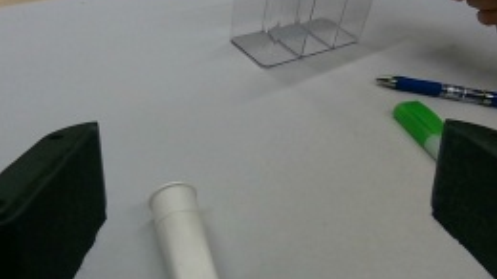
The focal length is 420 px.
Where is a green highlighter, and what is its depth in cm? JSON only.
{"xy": [417, 119], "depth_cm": 31.1}
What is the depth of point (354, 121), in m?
0.324
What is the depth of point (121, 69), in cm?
34.3
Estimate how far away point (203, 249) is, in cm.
20.0
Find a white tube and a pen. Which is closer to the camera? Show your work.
White tube: at (172, 201), depth ≈ 21.6 cm
Pen: at (417, 86), depth ≈ 35.8 cm
Compare the depths: 21.6 < 35.8
Answer: white tube
